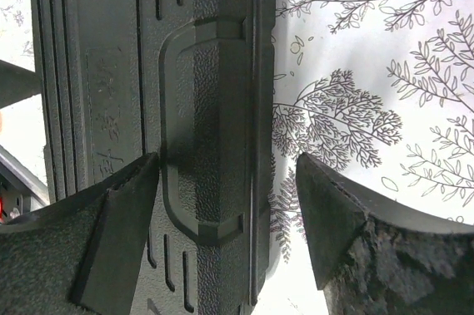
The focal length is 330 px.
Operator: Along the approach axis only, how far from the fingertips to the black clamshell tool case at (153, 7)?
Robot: The black clamshell tool case at (153, 7) is 46 mm ahead.
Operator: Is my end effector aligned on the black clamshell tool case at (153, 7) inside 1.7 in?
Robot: no
